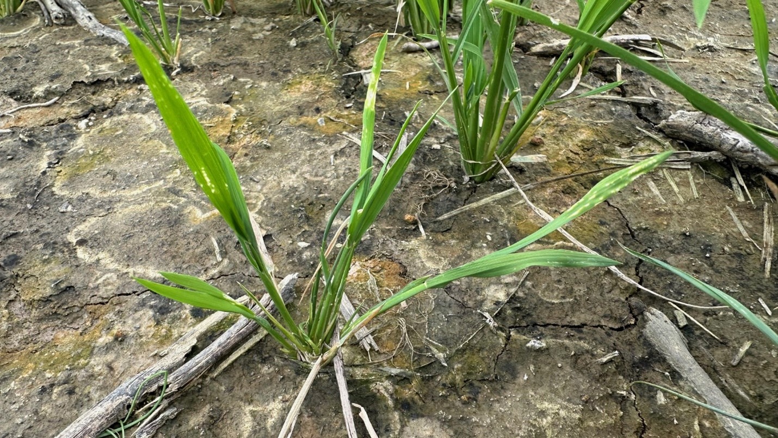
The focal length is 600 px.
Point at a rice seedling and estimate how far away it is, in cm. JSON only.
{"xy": [356, 225], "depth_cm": 28.2}
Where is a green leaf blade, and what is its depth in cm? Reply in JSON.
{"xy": [593, 197], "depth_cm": 24.3}
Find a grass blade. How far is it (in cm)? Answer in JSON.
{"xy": [205, 166], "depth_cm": 23.2}
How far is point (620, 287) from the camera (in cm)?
37.0
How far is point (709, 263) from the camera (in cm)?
38.2
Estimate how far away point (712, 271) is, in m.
0.377
